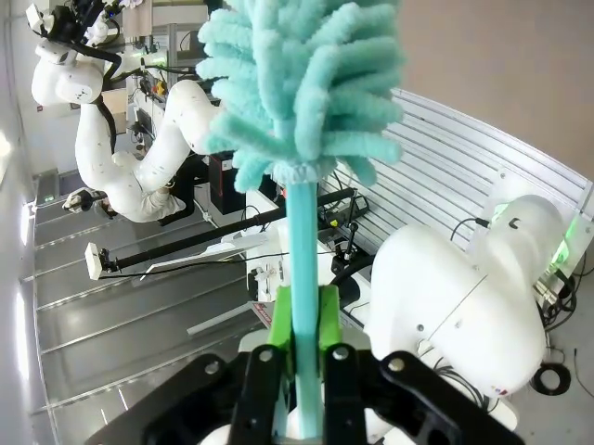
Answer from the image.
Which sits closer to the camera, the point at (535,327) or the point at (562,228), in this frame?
The point at (535,327)
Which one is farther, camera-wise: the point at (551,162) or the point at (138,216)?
The point at (138,216)
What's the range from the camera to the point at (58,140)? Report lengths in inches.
~196.6 in
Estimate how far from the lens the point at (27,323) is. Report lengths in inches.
~101.9 in
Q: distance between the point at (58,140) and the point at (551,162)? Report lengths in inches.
~270.1 in
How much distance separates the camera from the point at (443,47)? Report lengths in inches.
~18.4 in
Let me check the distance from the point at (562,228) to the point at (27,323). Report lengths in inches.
~159.0 in
